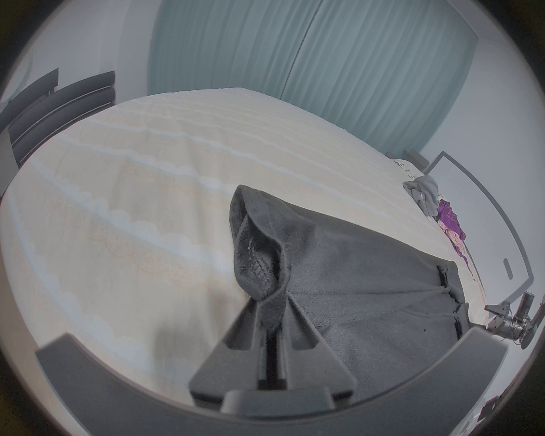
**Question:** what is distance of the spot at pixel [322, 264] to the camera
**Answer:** 12.9 centimetres

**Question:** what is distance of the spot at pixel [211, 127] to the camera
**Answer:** 23.0 centimetres

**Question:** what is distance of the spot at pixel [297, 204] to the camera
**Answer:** 16.7 centimetres

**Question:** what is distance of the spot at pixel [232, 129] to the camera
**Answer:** 24.6 centimetres

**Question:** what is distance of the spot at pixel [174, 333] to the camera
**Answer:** 6.1 centimetres

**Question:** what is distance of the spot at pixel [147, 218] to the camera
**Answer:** 9.6 centimetres

